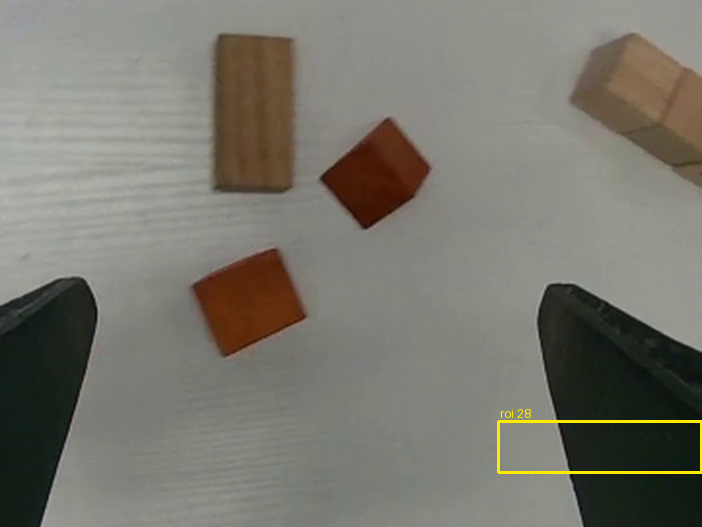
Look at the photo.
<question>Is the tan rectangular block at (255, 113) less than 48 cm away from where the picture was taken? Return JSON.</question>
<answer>{"answer": true}</answer>
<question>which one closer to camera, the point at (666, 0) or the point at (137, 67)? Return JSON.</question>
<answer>{"answer": "point at (137, 67)"}</answer>
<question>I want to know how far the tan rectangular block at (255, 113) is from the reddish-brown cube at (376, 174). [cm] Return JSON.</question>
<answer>{"answer_cm": 5.3}</answer>
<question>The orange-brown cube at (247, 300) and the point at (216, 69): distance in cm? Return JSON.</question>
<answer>{"answer_cm": 8.9}</answer>
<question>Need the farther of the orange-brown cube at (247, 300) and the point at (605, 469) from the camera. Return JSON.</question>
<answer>{"answer": "orange-brown cube at (247, 300)"}</answer>
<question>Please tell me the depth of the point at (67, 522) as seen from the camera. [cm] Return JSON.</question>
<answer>{"answer_cm": 28.7}</answer>
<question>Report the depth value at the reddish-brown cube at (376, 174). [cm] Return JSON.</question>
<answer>{"answer_cm": 30.0}</answer>
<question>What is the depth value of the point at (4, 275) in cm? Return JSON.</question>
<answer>{"answer_cm": 27.8}</answer>
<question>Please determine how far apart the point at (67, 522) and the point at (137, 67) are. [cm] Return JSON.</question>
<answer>{"answer_cm": 17.3}</answer>
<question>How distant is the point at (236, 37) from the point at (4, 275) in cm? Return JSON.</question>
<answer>{"answer_cm": 12.3}</answer>
